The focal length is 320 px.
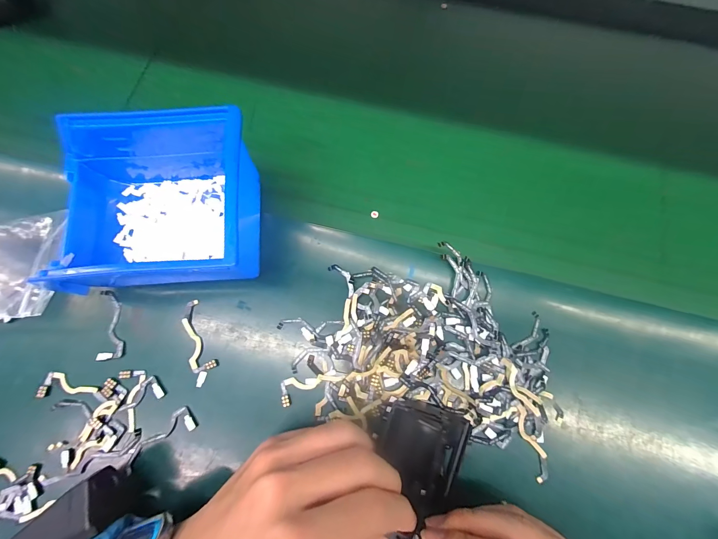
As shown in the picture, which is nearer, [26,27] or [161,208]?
[161,208]

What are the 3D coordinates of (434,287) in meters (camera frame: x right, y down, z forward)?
(0.059, 0.014, 0.247)

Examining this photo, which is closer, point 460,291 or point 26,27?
point 460,291

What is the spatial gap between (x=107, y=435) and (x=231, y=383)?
9.0 cm

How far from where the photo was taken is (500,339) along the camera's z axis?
23.5cm

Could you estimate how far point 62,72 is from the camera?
31.6 cm

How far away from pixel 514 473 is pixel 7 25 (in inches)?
25.17

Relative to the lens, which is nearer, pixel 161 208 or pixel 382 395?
pixel 382 395

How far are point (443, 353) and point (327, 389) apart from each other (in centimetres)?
8.9

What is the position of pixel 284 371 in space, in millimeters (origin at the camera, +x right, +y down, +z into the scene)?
(-56, 76, 236)

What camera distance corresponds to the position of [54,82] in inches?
12.72

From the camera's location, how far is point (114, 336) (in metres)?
0.242

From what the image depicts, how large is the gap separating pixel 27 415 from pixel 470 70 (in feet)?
2.099

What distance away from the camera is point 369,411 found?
22.6 centimetres

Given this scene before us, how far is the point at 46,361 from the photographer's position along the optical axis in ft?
0.780

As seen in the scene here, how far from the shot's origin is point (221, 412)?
0.754ft

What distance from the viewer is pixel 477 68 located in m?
0.491

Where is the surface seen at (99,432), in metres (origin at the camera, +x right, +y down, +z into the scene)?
(-0.184, 0.116, 0.226)

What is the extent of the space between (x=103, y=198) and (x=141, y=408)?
6.34 inches

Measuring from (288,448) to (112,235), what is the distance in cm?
21.2

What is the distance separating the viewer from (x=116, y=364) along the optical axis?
235 mm
